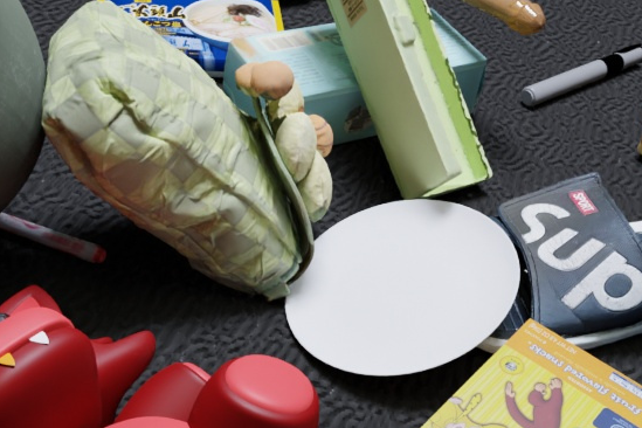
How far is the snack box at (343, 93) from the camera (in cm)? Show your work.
Edge pixels: (231, 98), (486, 58)
Actual size ≈ 18.1 cm
Apparent size = √((486 - 231)² + (98 - 58)²) = 258 px
Focal length ≈ 1070 px
Distance = focal length × actual size / apparent size = 1070 × 18.1 / 258 = 75.1 cm
